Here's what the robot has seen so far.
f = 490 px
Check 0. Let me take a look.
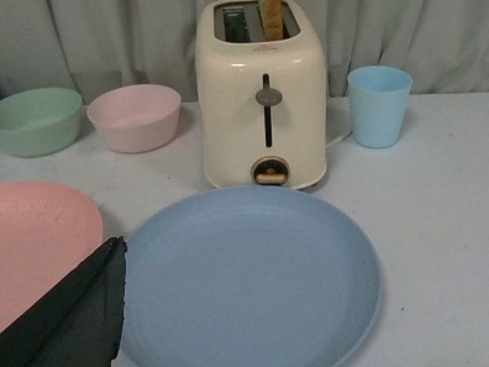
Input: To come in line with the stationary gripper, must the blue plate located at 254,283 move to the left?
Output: No.
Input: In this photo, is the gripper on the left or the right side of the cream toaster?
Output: Right.
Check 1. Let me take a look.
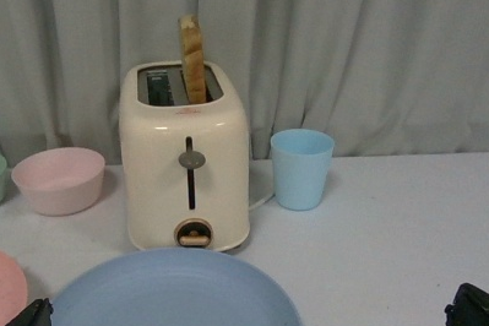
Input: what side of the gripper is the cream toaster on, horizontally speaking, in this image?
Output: Left.
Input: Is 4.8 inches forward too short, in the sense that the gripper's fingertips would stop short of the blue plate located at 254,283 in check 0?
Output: Yes.
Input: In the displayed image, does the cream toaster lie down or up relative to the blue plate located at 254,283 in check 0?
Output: Up.
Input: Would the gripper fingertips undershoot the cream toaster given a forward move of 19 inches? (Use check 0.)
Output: No.
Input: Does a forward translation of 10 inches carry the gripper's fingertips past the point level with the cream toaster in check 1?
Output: No.
